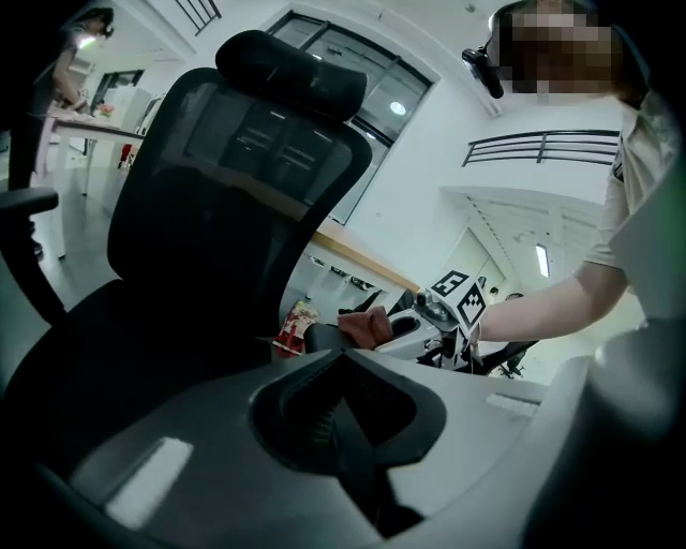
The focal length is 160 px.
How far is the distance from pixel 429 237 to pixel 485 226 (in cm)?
171.6

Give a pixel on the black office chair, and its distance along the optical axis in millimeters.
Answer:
(214,213), 253 millimeters

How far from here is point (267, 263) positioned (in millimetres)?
312

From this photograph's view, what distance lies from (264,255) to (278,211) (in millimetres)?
92

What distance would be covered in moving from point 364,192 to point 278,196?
269.4cm

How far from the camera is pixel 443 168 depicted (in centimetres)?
248.2

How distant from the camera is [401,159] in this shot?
7.819 ft

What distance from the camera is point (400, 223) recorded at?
2.81 m

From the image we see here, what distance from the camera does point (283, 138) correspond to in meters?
0.26

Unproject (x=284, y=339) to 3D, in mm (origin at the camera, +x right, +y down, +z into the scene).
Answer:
(-346, 415, 900)

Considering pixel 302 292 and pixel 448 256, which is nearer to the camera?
pixel 302 292

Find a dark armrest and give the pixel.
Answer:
(318, 337)

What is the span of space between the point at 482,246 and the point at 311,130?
481.7cm

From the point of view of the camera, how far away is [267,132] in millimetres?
247

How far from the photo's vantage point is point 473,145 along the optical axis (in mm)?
2211

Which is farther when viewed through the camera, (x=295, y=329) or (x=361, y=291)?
(x=361, y=291)

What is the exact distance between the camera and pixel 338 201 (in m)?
0.33

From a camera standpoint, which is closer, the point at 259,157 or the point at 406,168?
the point at 259,157

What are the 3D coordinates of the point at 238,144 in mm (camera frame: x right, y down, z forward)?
(-202, -246, 235)
